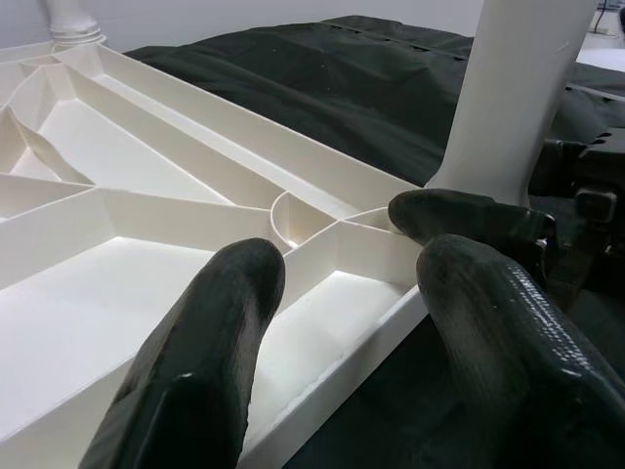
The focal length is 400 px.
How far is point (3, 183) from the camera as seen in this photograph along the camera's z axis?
0.192 metres

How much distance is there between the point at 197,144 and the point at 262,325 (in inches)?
6.92

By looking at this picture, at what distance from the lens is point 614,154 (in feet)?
0.458

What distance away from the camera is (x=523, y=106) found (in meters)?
0.142

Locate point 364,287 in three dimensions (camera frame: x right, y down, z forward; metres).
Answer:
(0.024, 0.024, 0.181)

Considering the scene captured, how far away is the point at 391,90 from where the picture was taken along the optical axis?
36.4 cm

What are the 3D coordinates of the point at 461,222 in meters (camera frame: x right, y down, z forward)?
(0.058, -0.005, 0.153)

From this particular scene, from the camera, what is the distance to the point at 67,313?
159 millimetres

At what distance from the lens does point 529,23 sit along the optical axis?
129 mm

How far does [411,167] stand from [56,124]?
257mm

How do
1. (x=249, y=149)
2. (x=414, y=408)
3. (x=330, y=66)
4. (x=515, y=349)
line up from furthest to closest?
(x=330, y=66)
(x=249, y=149)
(x=414, y=408)
(x=515, y=349)

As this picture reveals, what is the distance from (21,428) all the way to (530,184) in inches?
7.61

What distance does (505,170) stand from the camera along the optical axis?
157mm

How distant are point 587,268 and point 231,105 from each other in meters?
0.221

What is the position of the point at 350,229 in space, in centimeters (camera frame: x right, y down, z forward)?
(1.7, -0.3, 18.1)

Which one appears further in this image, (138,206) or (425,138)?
(425,138)

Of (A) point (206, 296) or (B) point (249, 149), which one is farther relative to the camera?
(B) point (249, 149)

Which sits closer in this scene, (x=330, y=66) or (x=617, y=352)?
(x=617, y=352)

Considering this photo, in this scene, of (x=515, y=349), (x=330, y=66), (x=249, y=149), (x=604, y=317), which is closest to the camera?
(x=515, y=349)

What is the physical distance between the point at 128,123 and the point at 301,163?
136 mm

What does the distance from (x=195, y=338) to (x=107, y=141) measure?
0.843 ft

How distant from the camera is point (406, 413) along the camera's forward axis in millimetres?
134

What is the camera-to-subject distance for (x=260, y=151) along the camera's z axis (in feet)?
0.848
